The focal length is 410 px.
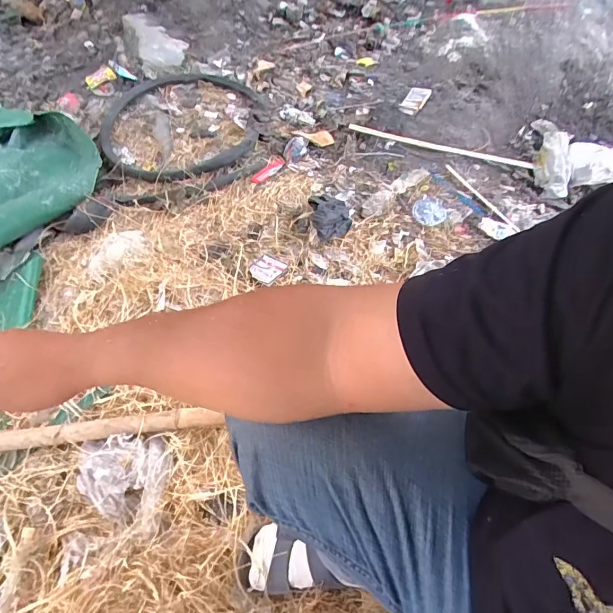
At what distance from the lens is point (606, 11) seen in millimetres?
1654

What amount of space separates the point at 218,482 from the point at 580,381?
0.62 metres

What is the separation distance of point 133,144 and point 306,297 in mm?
1214

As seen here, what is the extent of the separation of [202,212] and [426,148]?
701 mm

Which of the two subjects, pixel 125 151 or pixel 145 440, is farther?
pixel 125 151

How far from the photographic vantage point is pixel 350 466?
0.37 metres

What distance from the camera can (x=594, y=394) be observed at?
8.71 inches

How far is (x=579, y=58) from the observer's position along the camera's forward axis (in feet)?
5.12

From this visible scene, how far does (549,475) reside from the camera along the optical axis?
0.877 feet

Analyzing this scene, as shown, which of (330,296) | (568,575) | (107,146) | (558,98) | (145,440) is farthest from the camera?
(558,98)

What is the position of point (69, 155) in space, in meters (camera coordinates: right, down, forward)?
(-0.720, -0.459, 1.258)

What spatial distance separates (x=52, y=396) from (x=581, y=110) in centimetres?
176.8

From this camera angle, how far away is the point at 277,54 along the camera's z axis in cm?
179.0

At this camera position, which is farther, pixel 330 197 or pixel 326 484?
pixel 330 197

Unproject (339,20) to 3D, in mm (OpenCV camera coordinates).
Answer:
(157, -1349, 1952)

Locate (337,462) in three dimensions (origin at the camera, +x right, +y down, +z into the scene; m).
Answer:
(0.028, 0.138, 0.368)

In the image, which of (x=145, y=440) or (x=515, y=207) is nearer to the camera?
(x=145, y=440)

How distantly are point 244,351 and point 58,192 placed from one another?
101.6 cm

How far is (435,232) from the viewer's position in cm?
107.1

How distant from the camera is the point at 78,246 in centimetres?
101.8

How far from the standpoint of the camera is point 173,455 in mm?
716

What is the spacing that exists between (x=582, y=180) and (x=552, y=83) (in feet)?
1.89

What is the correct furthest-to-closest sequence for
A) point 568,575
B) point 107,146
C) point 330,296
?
point 107,146 → point 330,296 → point 568,575
